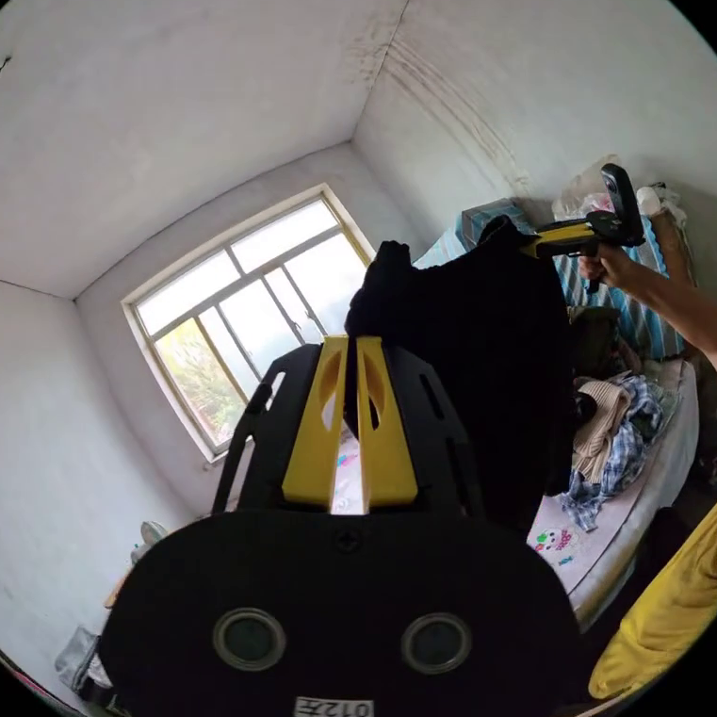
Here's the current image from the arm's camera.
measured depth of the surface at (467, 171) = 190.4 cm
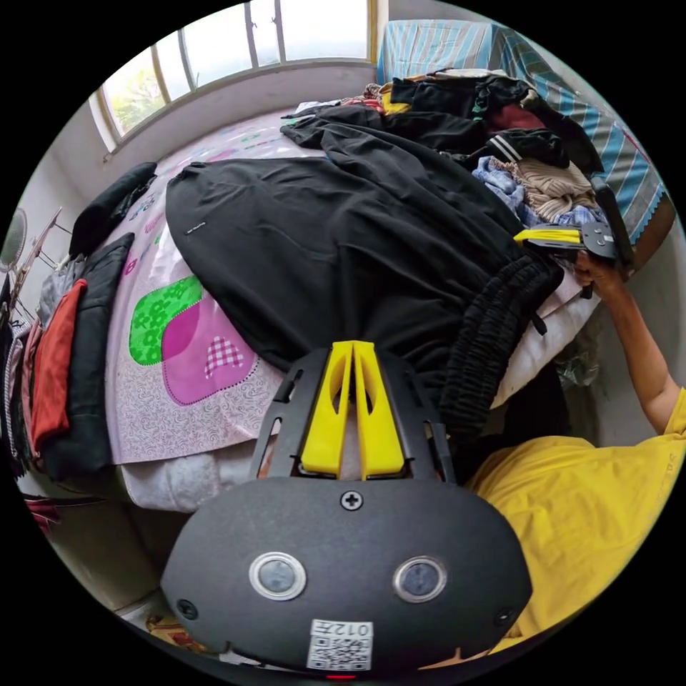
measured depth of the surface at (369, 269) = 23.8 cm
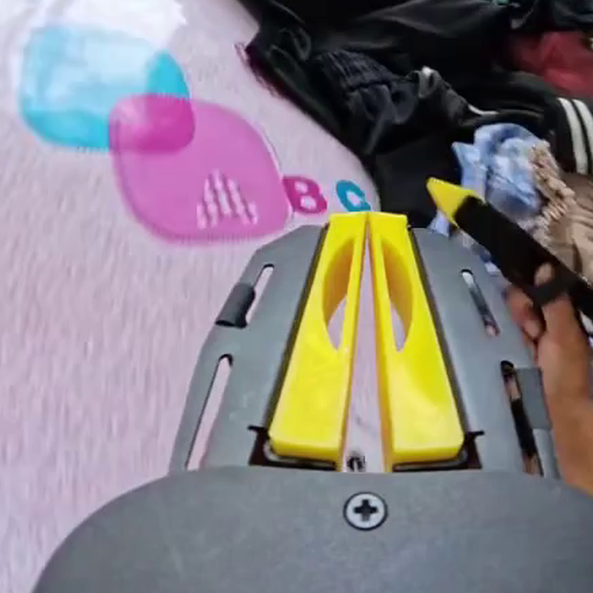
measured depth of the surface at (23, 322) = 17.9 cm
